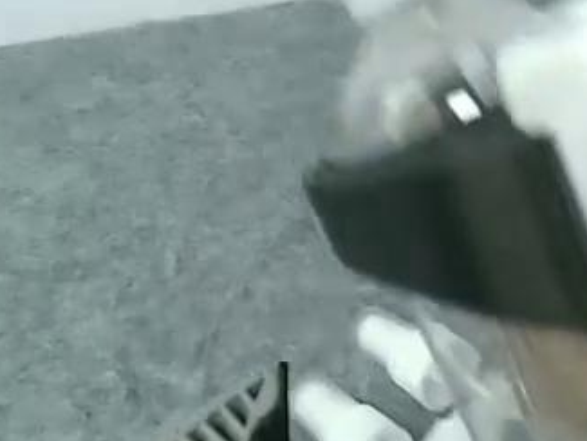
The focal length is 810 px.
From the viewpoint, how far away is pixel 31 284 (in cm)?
32.4

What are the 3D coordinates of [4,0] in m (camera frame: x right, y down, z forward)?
(-0.151, -0.115, 0.455)

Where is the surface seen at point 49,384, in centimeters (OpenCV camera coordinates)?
(-8.4, 5.7, 29.2)

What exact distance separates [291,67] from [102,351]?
17.2 cm

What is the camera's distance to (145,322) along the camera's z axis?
303 mm

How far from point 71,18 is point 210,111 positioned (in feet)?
0.417

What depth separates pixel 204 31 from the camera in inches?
16.91

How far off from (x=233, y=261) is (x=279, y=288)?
2.4 cm

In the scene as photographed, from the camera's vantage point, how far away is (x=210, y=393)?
277mm

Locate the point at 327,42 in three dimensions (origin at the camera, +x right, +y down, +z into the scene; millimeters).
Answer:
(17, -88, 410)

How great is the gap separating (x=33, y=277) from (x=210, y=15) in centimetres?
18.1

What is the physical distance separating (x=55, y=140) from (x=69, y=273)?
8.4cm

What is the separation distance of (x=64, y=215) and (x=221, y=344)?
0.100m

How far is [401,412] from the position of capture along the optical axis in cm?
26.0

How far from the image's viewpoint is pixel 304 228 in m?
0.325

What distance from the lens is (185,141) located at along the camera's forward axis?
0.372 metres

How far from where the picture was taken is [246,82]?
396 millimetres

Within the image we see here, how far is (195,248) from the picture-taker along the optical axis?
0.325 meters
